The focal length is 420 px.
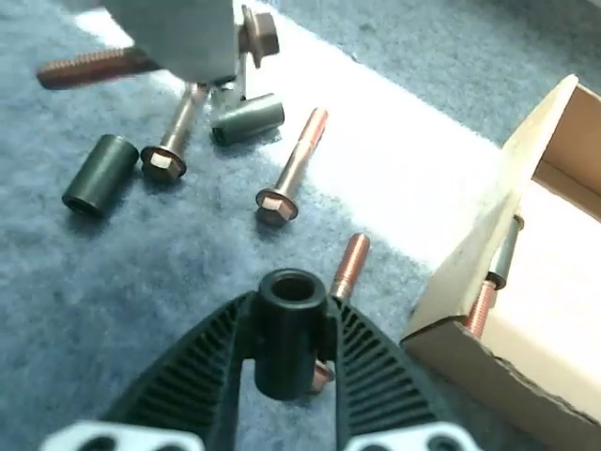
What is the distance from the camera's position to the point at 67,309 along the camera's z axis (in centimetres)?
16.2

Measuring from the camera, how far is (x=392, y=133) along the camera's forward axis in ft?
0.779

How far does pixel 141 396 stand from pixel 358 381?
0.043 meters

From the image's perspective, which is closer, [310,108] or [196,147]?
[196,147]

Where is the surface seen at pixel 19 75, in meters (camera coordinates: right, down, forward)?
(-0.140, -0.072, 0.202)

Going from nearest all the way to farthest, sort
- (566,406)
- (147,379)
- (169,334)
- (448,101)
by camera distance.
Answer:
(147,379), (566,406), (169,334), (448,101)

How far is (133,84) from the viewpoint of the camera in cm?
21.4

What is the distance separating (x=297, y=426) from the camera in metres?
0.161

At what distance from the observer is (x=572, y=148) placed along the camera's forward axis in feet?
0.778

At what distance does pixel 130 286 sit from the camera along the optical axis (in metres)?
0.171

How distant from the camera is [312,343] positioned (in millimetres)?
114

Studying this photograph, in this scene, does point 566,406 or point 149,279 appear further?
point 149,279

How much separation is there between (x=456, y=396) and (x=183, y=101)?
0.601 ft

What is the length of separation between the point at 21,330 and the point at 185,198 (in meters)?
0.080

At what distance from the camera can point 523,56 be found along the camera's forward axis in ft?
0.968

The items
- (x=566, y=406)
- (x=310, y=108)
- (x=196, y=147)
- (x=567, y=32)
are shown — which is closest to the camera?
(x=566, y=406)

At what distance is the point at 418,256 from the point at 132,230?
0.430ft

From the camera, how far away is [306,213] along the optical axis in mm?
203

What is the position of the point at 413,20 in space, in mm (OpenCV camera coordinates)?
(69, -138, 286)

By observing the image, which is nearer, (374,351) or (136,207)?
(374,351)

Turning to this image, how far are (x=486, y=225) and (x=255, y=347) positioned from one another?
0.109m

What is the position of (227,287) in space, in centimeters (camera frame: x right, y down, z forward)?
(-3.5, 2.6, 17.9)

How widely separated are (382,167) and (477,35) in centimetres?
14.5
